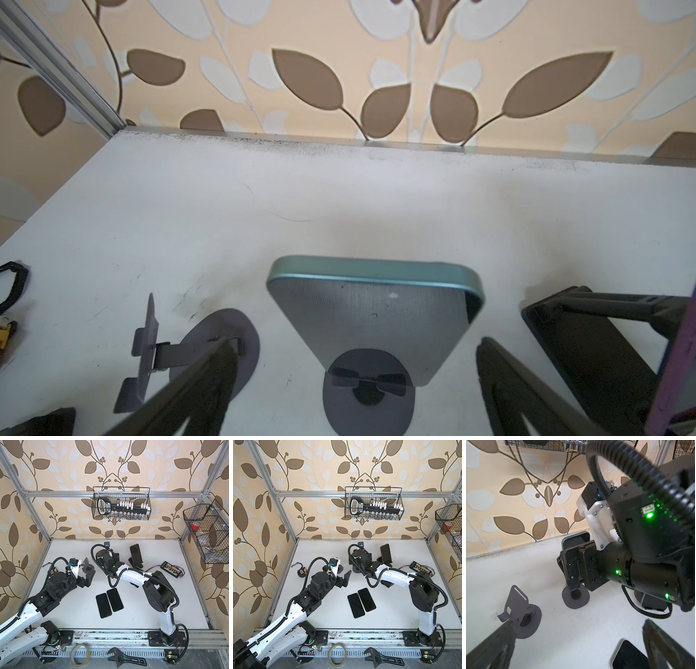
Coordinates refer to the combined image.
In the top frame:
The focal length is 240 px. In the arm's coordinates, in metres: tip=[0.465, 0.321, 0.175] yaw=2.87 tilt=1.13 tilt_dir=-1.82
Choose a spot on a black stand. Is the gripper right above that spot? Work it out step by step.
Black stand: pixel (587, 359)
Going straight down, the gripper lands at: (359, 370)
Offset right in the picture ≈ 0.200 m
Offset up in the picture ≈ 0.014 m
Picture right, in the arm's axes = (cos(yaw), sin(yaw)) = (cos(2.87), sin(2.87)) = (-0.963, 0.268)
Picture up, in the arm's axes = (-sin(yaw), cos(yaw)) = (-0.268, -0.963)
Move = offset right × picture right + offset up × picture up = 0.200 × (-0.963, 0.268) + 0.014 × (-0.268, -0.963) = (-0.196, 0.040) m
Target = tip + move = (0.465, 0.321) + (-0.196, 0.040) = (0.269, 0.361) m
Length of the move = √((-0.196)² + 0.040²) = 0.200 m
Lined up (within 0.02 m)? 0.200 ≥ 0.02, so no
